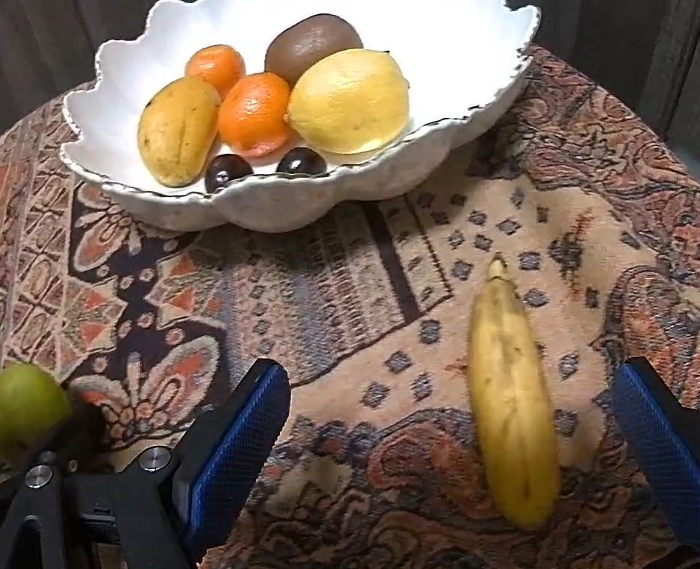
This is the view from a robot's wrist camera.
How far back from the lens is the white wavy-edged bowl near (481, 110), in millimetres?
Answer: 174 mm
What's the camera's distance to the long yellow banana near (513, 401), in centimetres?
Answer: 13.6 cm
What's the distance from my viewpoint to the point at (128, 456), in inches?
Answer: 6.9 in
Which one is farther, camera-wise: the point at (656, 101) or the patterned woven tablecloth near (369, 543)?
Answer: the point at (656, 101)
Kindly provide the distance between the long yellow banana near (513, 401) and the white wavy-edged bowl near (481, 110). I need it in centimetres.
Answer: 11.6 cm
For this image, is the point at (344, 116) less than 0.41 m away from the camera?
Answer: yes
